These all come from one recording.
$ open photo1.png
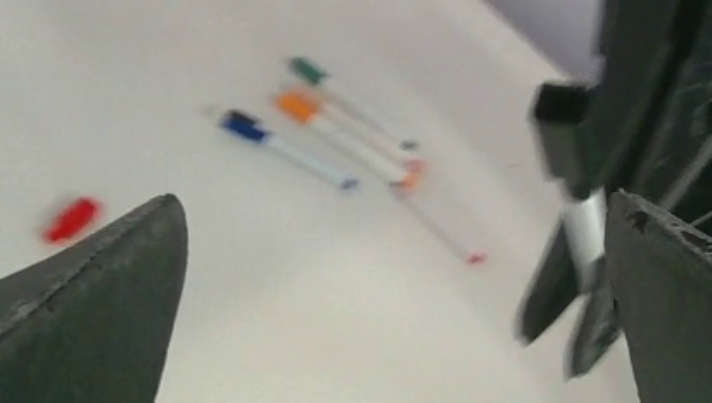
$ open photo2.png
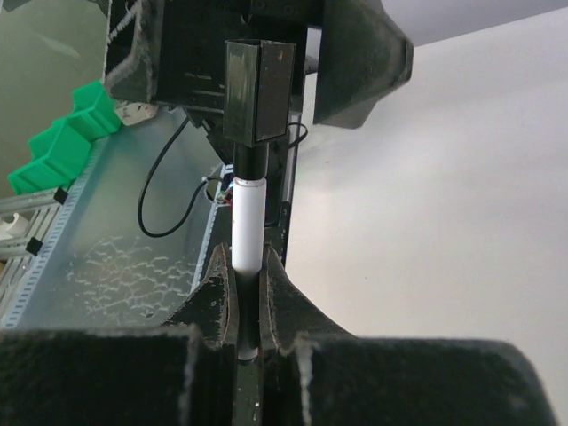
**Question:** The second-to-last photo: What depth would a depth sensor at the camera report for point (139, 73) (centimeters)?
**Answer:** Approximately 54.6 cm.

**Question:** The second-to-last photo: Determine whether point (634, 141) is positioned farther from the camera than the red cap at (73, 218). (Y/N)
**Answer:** N.

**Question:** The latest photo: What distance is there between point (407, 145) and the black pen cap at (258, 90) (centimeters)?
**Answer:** It comes to 49.9 cm.

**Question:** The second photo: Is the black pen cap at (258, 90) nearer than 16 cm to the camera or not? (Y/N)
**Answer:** Y.

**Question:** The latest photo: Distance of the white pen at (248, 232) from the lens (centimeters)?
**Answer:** Roughly 10.5 cm.

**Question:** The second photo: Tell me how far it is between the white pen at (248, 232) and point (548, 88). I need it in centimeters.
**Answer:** Roughly 56.9 cm.

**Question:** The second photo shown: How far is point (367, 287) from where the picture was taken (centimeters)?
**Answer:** It's about 44.4 cm away.

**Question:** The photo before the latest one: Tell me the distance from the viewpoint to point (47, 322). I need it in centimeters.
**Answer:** Estimated at 9.6 cm.

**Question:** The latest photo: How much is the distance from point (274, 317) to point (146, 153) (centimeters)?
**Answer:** 74.6 cm

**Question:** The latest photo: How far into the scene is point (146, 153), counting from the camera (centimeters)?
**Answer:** About 76.1 cm.

